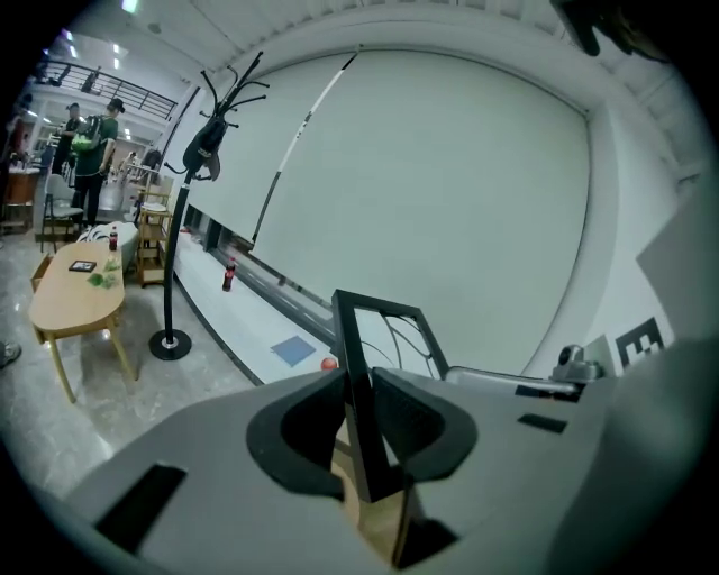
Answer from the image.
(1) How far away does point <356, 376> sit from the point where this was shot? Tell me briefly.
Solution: Point <356, 376> has a depth from the camera of 111 millimetres.
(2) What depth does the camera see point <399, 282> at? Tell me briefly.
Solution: In this image, the depth of point <399, 282> is roughly 749 millimetres.
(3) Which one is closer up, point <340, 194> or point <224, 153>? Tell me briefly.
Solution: Between point <224, 153> and point <340, 194>, the nearer to the camera turns out to be point <340, 194>.
